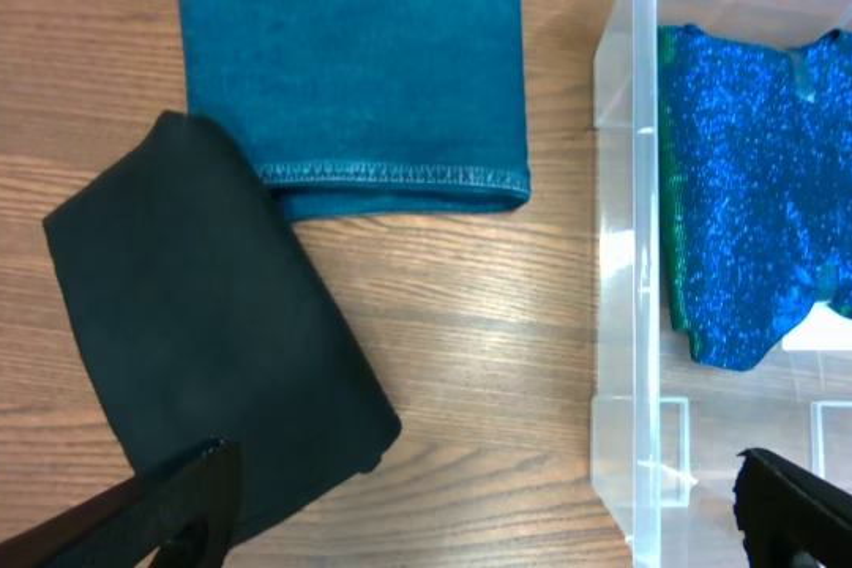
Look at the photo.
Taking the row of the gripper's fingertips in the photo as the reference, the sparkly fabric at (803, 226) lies above it.
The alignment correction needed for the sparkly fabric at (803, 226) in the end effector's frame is 0.218 meters to the right and 0.046 meters down.
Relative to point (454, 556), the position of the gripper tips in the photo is higher.
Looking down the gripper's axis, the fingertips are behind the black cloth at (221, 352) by 0.178 meters.
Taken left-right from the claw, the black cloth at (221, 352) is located 0.155 meters to the left.
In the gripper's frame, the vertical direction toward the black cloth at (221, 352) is down.
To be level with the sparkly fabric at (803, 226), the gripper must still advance 0.265 meters.
